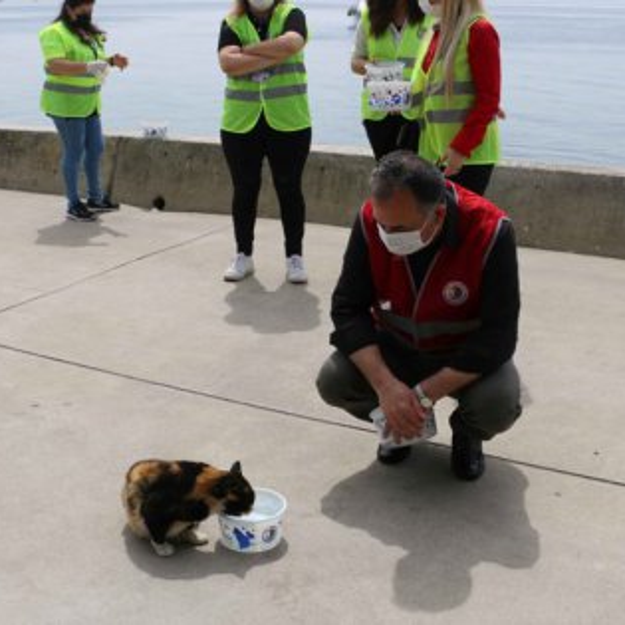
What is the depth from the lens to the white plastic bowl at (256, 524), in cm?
316.4
